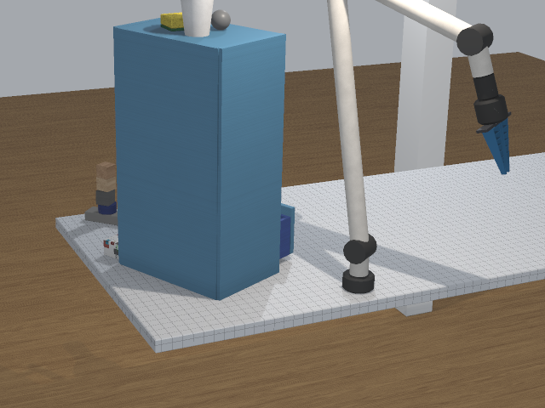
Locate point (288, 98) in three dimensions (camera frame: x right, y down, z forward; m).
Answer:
(0.099, -0.665, 7.148)

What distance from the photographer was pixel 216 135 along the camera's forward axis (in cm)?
230.5

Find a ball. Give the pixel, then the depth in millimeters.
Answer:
[220,19], 2387 millimeters

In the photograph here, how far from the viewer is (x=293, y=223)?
2.617 meters

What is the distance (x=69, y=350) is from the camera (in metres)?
3.898

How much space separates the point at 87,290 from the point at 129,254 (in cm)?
185.0

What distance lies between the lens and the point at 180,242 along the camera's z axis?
8.046 feet

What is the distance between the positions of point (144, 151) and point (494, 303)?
7.386ft

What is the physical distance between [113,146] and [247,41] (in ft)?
12.709

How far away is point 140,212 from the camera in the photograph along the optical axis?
8.234 feet

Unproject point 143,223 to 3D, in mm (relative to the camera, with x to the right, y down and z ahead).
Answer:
(-285, 44, 2514)

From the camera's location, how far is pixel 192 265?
244.7 centimetres

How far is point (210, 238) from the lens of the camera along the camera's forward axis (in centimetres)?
239.1

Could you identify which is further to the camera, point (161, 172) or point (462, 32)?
point (161, 172)

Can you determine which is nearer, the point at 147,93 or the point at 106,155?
the point at 147,93

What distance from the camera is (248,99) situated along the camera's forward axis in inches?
92.21

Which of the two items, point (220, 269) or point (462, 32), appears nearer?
point (462, 32)

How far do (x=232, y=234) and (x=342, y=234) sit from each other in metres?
0.476
